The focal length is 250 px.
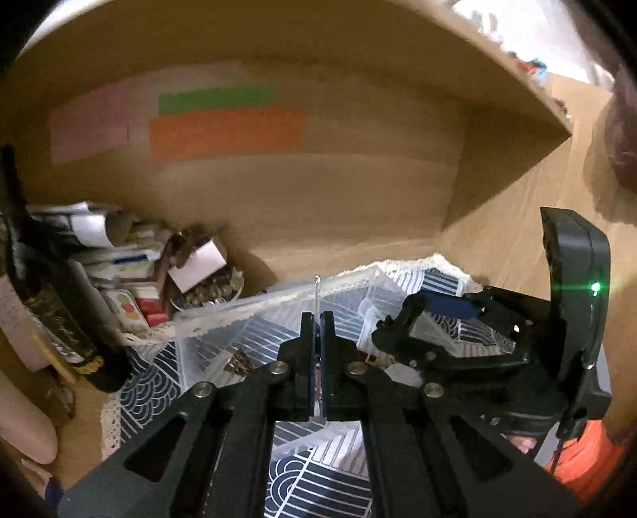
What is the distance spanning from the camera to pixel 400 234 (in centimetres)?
45.0

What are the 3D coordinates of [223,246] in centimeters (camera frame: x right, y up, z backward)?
(-13.7, 1.7, -33.6)

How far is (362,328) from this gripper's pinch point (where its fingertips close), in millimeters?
210

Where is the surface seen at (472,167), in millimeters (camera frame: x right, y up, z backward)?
(289, 168, -370)

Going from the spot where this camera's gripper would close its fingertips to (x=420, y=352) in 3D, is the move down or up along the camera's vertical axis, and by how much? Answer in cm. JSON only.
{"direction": "down", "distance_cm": 2.1}

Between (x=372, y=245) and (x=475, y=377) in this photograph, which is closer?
(x=475, y=377)

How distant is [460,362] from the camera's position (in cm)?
10.8

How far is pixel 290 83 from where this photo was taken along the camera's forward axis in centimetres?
24.7

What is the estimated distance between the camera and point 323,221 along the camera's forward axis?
38.1 centimetres

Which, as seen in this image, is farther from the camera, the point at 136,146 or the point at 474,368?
the point at 136,146

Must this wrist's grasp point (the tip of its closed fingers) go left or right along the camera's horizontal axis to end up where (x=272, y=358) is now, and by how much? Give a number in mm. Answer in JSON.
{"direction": "left", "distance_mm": 54}

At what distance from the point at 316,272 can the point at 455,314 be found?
28.2cm

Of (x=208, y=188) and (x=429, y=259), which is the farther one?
(x=429, y=259)

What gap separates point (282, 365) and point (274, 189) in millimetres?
281

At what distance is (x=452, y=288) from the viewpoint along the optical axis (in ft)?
1.27

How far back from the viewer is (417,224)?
451 millimetres

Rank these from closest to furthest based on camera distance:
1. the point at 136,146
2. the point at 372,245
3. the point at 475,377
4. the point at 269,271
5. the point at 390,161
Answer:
the point at 475,377 → the point at 136,146 → the point at 390,161 → the point at 269,271 → the point at 372,245

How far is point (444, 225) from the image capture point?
0.47 metres

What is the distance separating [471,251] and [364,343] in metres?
0.29

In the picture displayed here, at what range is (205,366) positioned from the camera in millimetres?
244

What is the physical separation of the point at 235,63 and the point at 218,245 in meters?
0.23

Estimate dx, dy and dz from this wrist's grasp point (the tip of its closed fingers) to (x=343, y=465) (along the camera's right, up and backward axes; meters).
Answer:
(0.024, -0.162, -0.038)

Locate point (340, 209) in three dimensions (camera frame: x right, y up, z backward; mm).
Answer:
(35, 76, -379)

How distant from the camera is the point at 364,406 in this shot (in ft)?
0.22

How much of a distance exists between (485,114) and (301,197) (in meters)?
0.37

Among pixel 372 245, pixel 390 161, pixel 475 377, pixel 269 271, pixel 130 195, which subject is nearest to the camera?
pixel 475 377

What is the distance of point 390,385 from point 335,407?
2.0cm
